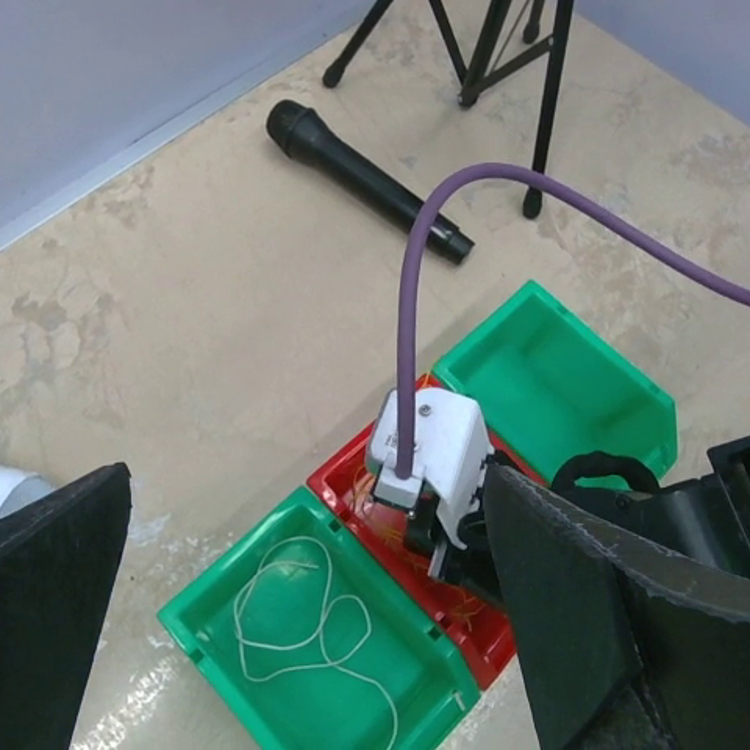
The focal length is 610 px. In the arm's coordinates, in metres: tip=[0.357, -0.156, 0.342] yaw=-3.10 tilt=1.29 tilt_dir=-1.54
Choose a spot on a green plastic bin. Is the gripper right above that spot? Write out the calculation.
Green plastic bin: at (313, 707)
Spot straight below the gripper: (299, 606)
Offset right in the picture ≈ 0.011 m
Offset up in the picture ≈ -0.066 m
Picture right, in the arm's axes = (cos(yaw), sin(yaw)) = (cos(-3.10), sin(-3.10)) = (-0.999, -0.042)
Picture up, in the arm's axes = (-sin(yaw), cos(yaw)) = (0.042, -0.999)
Move = offset right × picture right + offset up × picture up = 0.011 × (-0.999, -0.042) + (-0.066) × (0.042, -0.999) = (-0.014, 0.065) m
Goal = tip + move = (0.357, -0.156) + (-0.014, 0.065) = (0.343, -0.091) m
Distance to move = √((-0.014)² + 0.065²) = 0.066 m
Lined up (within 0.02 m)? 0.066 ≥ 0.02, so no
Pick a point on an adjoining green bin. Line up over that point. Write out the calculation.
Adjoining green bin: at (552, 386)
Spot straight below the gripper: (299, 606)
Offset right in the picture ≈ 0.214 m
Offset up in the picture ≈ 0.178 m
Picture right, in the arm's axes = (cos(yaw), sin(yaw)) = (cos(-3.10), sin(-3.10)) = (-0.999, -0.042)
Picture up, in the arm's axes = (-sin(yaw), cos(yaw)) = (0.042, -0.999)
Move = offset right × picture right + offset up × picture up = 0.214 × (-0.999, -0.042) + 0.178 × (0.042, -0.999) = (-0.206, -0.187) m
Goal = tip + move = (0.357, -0.156) + (-0.206, -0.187) = (0.151, -0.343) m
Distance to move = √((-0.206)² + (-0.187)²) = 0.278 m
Lined up before the move (within 0.02 m)? 0.278 ≥ 0.02, so no
